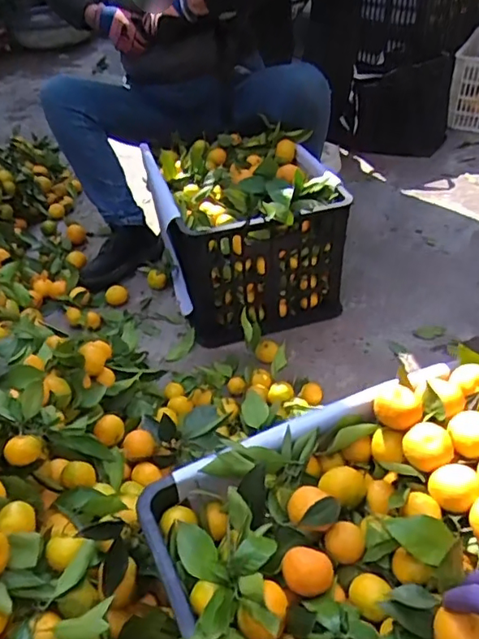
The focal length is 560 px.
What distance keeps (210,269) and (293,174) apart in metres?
0.281

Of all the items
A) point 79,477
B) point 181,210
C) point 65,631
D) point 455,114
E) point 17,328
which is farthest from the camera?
point 455,114

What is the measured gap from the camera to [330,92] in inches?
59.26

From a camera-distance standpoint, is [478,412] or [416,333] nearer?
[478,412]

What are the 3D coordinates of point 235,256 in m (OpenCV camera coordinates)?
(-0.010, -0.138, 1.214)

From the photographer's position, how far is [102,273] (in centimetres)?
155.6

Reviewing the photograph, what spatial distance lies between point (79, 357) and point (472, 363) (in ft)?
2.070

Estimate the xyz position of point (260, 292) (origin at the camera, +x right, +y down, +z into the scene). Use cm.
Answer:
(4.8, -6.2, 129.4)

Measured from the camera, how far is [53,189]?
209.7 centimetres

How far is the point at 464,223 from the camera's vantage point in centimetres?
176.0

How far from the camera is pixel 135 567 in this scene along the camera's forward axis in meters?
0.693

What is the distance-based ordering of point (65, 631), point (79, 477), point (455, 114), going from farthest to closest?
point (455, 114) > point (79, 477) > point (65, 631)

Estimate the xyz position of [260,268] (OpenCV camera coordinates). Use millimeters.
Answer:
(47, -115, 1252)

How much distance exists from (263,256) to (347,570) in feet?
2.486

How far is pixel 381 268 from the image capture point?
1.579m

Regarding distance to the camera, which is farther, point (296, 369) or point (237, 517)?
point (296, 369)

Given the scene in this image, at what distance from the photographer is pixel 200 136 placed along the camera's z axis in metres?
1.636

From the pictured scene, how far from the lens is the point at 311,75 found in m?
1.527

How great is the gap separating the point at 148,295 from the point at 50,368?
0.558 m

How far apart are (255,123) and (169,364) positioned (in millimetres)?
891

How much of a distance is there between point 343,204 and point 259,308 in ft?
1.018

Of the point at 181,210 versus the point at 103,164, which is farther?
the point at 103,164

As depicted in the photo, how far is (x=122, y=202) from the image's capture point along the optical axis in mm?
1605
